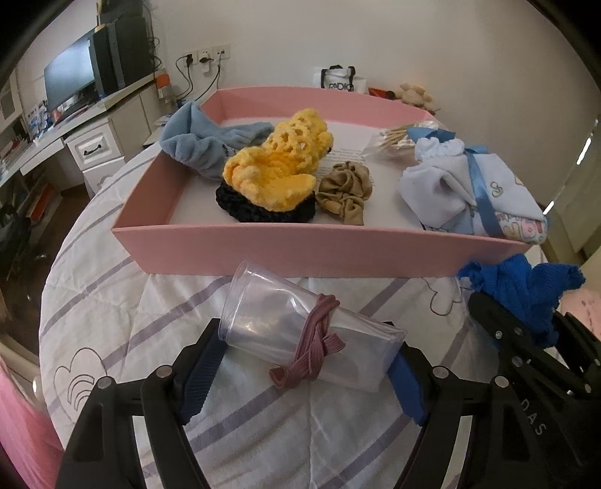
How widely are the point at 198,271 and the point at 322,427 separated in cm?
12.6

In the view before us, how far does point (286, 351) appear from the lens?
0.099m

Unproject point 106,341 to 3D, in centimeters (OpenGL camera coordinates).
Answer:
(-15.1, -5.8, -12.9)

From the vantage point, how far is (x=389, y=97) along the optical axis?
3.297ft

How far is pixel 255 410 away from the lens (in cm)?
11.7

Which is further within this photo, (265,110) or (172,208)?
(265,110)

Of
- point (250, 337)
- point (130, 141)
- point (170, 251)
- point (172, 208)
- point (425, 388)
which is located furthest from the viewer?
point (130, 141)

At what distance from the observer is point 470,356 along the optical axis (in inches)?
5.15

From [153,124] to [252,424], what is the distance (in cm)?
138.5

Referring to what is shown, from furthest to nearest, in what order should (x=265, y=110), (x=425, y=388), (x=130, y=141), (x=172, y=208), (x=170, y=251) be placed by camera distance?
1. (x=130, y=141)
2. (x=265, y=110)
3. (x=172, y=208)
4. (x=170, y=251)
5. (x=425, y=388)

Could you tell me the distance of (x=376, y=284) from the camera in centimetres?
15.7

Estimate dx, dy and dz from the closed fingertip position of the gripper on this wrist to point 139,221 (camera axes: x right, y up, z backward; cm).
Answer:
(-11.7, 6.6, -0.9)

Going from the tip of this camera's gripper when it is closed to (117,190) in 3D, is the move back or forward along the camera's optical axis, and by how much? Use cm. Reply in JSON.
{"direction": "forward", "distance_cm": 8.1}

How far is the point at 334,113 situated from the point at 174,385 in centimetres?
32.9

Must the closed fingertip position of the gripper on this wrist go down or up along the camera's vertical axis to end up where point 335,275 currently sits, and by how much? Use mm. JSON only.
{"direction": "up", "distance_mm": 28}

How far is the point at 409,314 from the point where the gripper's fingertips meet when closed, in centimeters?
7.2

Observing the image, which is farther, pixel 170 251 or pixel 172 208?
pixel 172 208

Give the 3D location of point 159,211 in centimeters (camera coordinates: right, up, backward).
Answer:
(-11.6, 4.3, -16.3)

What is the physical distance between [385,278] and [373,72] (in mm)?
1350

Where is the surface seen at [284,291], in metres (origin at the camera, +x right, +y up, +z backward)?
(-0.009, -0.011, -0.102)

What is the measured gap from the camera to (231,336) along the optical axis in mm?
102

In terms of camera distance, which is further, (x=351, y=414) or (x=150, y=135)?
(x=150, y=135)

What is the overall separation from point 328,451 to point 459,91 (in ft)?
5.611

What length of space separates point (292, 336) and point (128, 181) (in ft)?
0.904

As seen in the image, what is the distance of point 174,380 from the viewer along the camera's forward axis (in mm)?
71

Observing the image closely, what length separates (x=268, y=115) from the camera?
10.81 inches

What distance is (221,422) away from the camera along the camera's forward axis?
0.364ft
